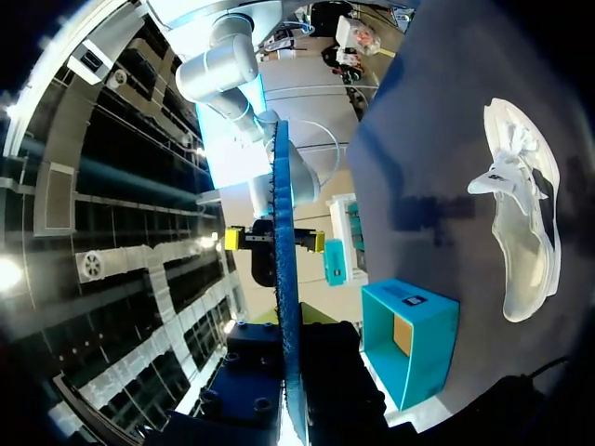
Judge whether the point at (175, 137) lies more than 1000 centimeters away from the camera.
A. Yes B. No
B
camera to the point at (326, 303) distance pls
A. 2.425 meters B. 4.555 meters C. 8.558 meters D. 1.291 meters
A
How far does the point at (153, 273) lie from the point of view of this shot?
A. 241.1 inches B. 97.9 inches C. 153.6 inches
C
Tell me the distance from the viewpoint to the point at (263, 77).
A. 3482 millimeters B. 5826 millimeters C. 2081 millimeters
C
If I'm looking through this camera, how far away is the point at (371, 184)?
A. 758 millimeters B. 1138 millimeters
A
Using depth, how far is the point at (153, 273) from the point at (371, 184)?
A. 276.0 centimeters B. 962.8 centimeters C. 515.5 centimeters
C
